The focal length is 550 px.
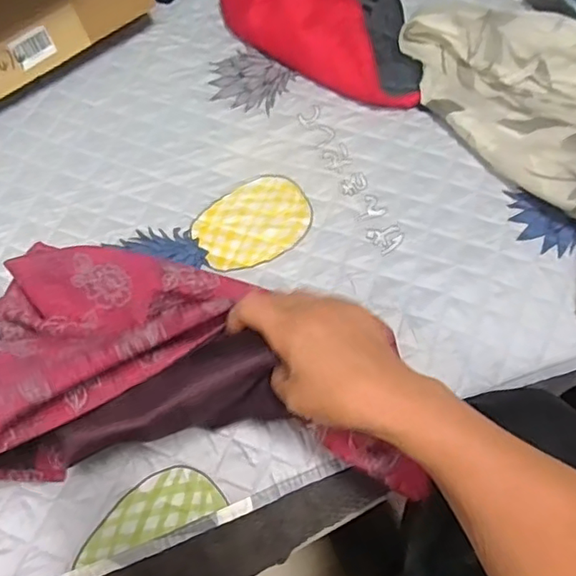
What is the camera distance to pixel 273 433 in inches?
18.88

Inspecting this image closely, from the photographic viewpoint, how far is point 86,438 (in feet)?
1.199

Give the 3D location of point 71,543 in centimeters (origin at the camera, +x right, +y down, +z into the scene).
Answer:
(-17.9, 21.1, 40.6)

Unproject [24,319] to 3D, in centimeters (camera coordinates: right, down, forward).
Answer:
(-22.5, 2.7, 44.4)

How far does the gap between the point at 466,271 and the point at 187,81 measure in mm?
429

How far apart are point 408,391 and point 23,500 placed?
0.326 m

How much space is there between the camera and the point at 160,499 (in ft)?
1.420

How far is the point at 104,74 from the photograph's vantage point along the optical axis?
736mm

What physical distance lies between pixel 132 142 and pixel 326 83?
0.266 m

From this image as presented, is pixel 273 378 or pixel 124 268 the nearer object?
pixel 273 378

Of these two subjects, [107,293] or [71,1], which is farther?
[71,1]

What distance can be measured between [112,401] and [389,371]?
199mm

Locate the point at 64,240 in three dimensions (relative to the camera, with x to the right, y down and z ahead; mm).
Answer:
(-244, -49, 584)

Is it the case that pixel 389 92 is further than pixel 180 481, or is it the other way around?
pixel 389 92

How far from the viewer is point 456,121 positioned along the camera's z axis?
723mm

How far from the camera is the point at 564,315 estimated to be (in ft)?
1.982

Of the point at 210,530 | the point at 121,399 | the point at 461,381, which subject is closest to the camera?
the point at 121,399

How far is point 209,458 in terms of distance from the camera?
458mm

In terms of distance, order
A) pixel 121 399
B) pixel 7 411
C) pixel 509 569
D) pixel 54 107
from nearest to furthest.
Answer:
pixel 7 411 → pixel 509 569 → pixel 121 399 → pixel 54 107

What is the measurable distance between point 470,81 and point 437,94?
0.174 feet

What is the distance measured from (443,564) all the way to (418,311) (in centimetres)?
24.1

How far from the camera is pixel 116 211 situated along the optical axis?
618 millimetres

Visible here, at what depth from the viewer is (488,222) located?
2.125 ft
